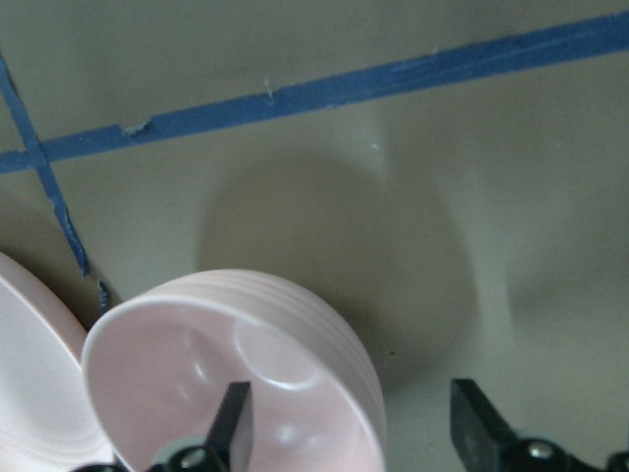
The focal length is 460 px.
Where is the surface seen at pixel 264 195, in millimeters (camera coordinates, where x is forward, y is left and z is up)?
(178, 20, 17)

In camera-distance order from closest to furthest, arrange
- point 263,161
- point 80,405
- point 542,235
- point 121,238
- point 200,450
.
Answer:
point 200,450 < point 542,235 < point 263,161 < point 121,238 < point 80,405

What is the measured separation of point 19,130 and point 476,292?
20.9 centimetres

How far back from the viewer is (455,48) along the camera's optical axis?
0.444 feet

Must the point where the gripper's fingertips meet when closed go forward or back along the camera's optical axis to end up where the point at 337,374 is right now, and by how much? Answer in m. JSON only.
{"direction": "back", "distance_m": 0.027}

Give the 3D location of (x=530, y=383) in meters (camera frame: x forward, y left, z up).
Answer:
(0.175, -0.082, -0.056)

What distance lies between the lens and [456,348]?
17.9 cm

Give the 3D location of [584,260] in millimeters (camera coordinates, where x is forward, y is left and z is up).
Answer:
(149, -88, -7)

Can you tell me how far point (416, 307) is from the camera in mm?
177

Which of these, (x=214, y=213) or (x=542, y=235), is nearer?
(x=542, y=235)

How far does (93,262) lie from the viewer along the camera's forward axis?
226 mm

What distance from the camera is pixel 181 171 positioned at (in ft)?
0.611

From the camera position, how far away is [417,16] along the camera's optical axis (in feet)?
0.443

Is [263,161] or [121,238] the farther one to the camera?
[121,238]

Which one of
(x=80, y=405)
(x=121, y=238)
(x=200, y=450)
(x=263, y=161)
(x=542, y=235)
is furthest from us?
(x=80, y=405)

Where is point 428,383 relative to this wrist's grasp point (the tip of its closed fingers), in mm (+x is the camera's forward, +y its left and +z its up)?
(30, -35, -3)

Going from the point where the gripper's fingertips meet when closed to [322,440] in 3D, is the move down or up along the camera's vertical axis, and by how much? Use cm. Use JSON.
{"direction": "down", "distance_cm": 3.0}

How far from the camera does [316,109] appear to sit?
157mm

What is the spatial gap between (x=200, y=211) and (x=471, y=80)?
0.380 feet

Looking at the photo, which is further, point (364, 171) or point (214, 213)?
point (214, 213)

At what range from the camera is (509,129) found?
14.0 centimetres

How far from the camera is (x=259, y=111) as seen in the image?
0.538 ft

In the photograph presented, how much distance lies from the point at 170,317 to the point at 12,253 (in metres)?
0.119

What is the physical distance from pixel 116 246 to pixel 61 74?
0.078 m

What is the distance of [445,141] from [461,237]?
3.5 centimetres

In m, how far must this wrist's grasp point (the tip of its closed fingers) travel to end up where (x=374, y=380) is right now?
0.014

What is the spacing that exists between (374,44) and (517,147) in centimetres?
5.4
